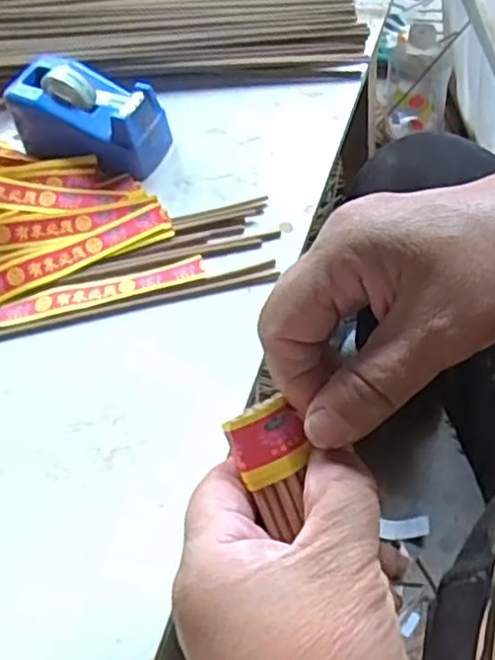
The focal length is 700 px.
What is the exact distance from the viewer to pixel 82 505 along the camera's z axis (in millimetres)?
382

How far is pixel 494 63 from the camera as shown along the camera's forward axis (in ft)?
2.289

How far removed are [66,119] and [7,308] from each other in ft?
0.437

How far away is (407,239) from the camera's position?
0.205 metres

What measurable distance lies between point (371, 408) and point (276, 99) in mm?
375

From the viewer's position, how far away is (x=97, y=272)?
0.457m

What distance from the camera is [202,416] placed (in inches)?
15.84

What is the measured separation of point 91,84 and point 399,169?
220 mm

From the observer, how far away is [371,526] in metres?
0.211

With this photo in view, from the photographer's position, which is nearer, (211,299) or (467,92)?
(211,299)

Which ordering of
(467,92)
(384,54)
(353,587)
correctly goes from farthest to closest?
(384,54), (467,92), (353,587)

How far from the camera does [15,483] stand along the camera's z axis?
0.393 meters

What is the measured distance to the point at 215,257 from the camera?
1.492 ft

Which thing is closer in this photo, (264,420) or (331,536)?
(331,536)

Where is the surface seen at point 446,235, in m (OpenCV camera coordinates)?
(0.060, -0.029, 0.204)

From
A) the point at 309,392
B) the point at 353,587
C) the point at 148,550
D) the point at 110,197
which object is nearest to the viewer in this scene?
the point at 353,587

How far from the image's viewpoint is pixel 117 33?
55.0cm

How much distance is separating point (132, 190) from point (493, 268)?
0.329 meters

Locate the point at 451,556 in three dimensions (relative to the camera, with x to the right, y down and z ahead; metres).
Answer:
(0.226, 0.248, 0.774)

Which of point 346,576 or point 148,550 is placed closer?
point 346,576

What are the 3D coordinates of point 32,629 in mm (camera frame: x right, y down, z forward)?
(-97, 137, 355)

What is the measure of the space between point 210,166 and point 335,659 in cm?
37.7

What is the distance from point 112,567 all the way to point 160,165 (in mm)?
270
